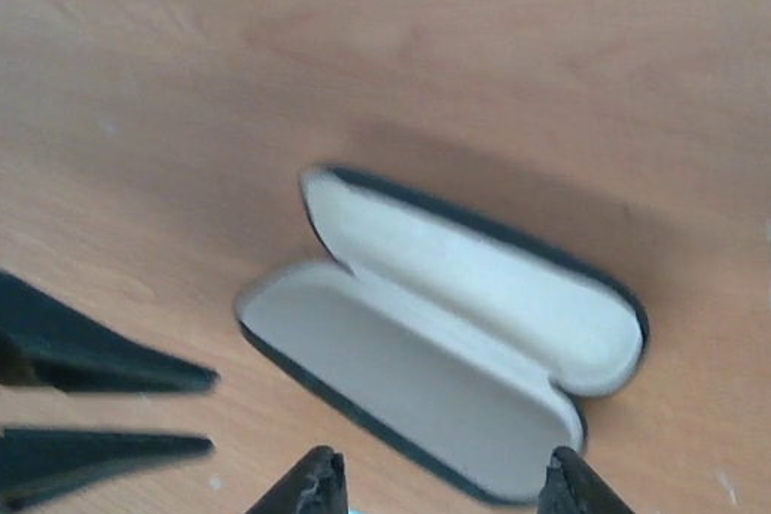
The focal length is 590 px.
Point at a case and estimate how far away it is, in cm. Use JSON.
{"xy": [454, 332], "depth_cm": 26.4}
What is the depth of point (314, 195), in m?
0.271
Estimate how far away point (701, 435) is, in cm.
21.9
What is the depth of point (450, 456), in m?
0.204
